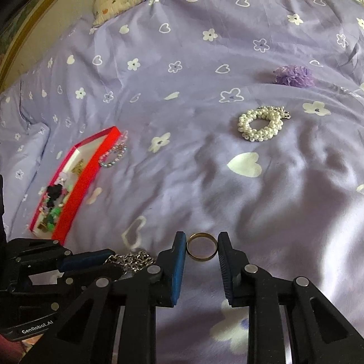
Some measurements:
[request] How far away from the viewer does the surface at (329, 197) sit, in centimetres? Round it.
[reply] About 10 cm.
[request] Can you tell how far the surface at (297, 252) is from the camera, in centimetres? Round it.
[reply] About 9 cm.
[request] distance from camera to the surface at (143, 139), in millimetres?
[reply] About 302 mm.
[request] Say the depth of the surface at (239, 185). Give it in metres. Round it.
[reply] About 0.16 m.
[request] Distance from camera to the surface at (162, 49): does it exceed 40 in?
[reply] No.
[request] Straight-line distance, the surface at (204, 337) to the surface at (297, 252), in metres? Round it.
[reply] About 0.08 m.
